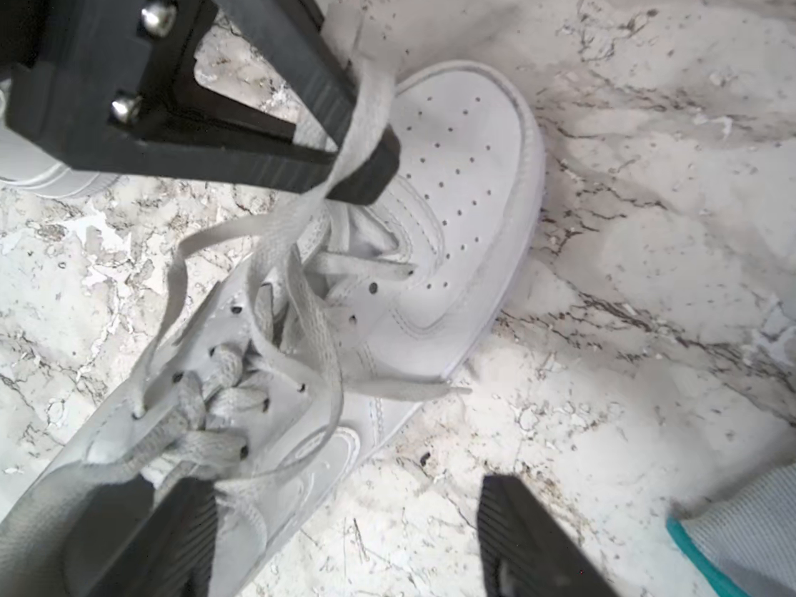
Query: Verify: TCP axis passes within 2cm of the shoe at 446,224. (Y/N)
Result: N
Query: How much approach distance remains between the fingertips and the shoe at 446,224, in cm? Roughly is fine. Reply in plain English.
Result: Projected onto the approach axis, the distance from the fingertips to the shoe at 446,224 comes to 10cm.
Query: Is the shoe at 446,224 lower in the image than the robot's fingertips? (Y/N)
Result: N.
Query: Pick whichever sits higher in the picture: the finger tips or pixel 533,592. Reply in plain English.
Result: In the picture, the finger tips appear higher than pixel 533,592.
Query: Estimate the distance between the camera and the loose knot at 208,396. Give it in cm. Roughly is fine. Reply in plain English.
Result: The distance between the lens and the loose knot at 208,396 is 14cm.
